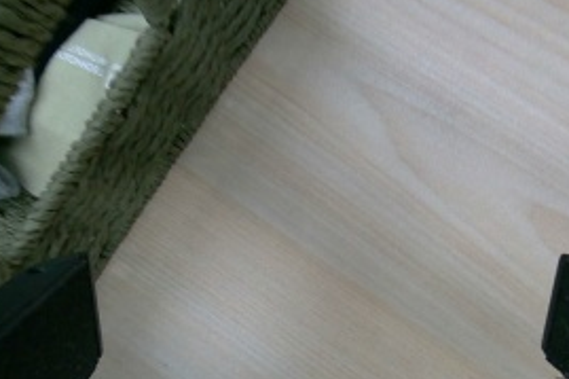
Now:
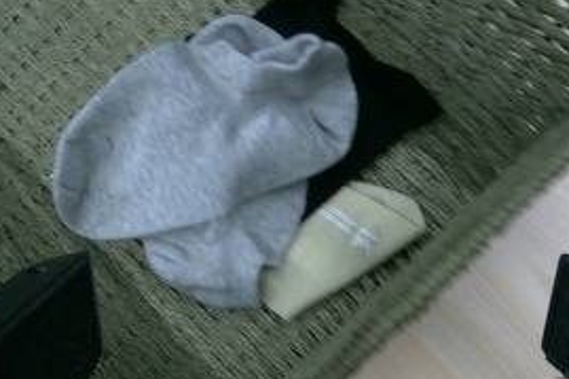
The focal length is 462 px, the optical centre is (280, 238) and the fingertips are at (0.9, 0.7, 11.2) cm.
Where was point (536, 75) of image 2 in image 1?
out of view
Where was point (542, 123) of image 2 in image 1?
out of view
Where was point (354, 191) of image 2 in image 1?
[100, 22]
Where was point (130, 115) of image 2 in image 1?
out of view
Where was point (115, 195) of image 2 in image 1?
out of view
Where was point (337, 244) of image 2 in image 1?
[89, 92]
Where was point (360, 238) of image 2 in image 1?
[113, 76]
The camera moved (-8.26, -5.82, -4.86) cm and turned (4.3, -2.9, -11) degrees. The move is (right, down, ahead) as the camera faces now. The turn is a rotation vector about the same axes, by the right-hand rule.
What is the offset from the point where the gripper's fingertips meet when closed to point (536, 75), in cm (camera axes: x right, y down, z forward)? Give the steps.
Match in image 1: out of view, so can't triangulate
Depth by eye ≈ 19.8 cm
Right of the camera ≈ 11.1 cm
Down from the camera ≈ -7.1 cm
From the fingertips = (right, down, depth) - fingertips = (11.1, -7.1, 19.8) - (0.9, 0.7, 11.2) = (10.2, -7.8, 8.6) cm
Would the fingertips close on that exact spot? no
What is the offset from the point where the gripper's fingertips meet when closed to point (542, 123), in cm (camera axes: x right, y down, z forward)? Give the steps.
Match in image 1: out of view, so can't triangulate
Depth by eye ≈ 21.7 cm
Right of the camera = (x - centre x) × depth / focal length = (542 - 280) × 21.7 / 462 = 12.3 cm
Down from the camera = (y - centre y) × depth / focal length = (123 - 238) × 21.7 / 462 = -5.4 cm
From the fingertips = (right, down, depth) - fingertips = (12.3, -5.4, 21.7) - (0.9, 0.7, 11.2) = (11.4, -6.1, 10.5) cm
Would the fingertips close on that exact spot? no
